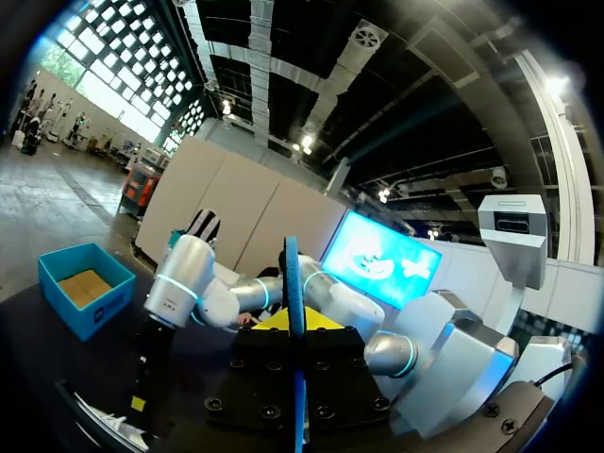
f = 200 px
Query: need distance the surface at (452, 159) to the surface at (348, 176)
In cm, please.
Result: about 410.9cm
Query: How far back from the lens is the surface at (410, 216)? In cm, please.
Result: about 689.3cm
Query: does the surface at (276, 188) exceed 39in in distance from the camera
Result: yes
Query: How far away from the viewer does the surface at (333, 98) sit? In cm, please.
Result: about 422.8cm
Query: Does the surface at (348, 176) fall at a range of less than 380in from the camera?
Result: yes
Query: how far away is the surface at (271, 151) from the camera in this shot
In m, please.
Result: about 7.673m
